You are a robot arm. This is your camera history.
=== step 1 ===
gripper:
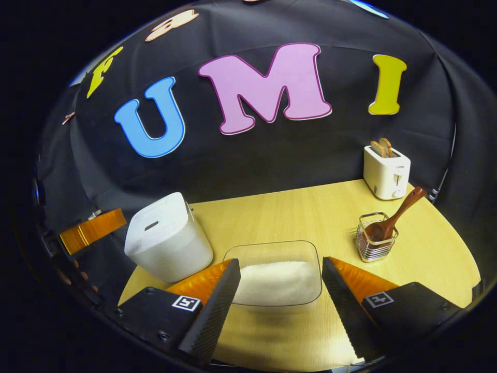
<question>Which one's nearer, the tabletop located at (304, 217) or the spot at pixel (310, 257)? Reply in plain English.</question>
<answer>I'd say the spot at pixel (310, 257).</answer>
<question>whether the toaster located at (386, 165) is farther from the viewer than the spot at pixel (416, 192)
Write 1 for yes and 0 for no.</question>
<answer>1</answer>
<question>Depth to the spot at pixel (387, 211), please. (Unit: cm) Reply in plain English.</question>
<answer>Roughly 40.0 cm.</answer>
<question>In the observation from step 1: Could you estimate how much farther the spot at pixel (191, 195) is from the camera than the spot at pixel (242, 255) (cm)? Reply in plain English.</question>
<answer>Depth difference is 35.2 cm.</answer>
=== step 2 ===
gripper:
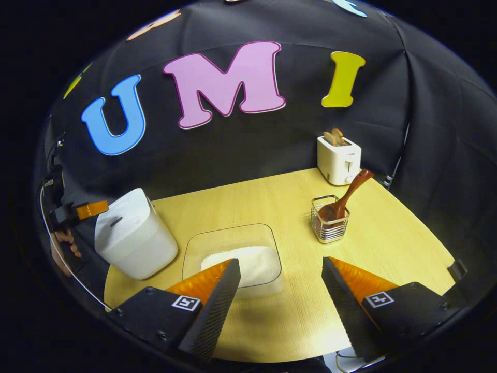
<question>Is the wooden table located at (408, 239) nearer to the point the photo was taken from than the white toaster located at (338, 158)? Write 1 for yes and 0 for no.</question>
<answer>1</answer>
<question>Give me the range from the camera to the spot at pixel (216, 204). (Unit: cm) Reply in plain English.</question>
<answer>The depth is 65.6 cm.</answer>
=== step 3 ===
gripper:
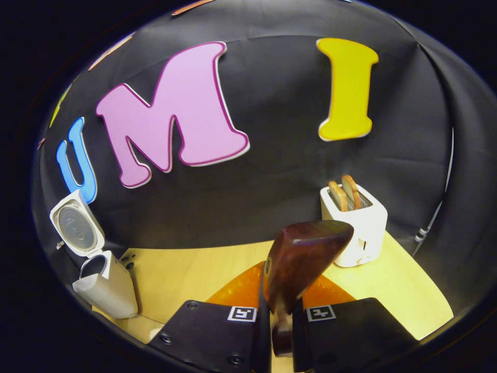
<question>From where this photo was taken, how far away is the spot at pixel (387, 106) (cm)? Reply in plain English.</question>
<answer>The depth is 26.5 cm.</answer>
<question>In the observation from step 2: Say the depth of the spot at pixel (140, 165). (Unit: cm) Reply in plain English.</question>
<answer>I'd say 56.4 cm.</answer>
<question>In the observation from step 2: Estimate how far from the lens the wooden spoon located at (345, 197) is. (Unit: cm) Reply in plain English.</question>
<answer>Depth: 33.6 cm.</answer>
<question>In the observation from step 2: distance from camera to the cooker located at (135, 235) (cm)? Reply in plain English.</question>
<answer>29.9 cm from the camera.</answer>
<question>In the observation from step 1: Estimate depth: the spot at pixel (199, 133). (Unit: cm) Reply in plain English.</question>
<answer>50.8 cm or so.</answer>
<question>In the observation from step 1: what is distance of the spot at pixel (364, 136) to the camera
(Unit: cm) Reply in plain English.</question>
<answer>Approximately 48.6 cm.</answer>
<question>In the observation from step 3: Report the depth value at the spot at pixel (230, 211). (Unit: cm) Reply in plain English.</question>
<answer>The spot at pixel (230, 211) sits about 44.7 cm away.</answer>
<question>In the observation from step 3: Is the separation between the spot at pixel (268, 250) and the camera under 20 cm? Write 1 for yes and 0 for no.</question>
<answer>0</answer>
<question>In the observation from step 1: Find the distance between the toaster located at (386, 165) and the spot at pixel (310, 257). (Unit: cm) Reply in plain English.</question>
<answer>Close to 39.7 cm.</answer>
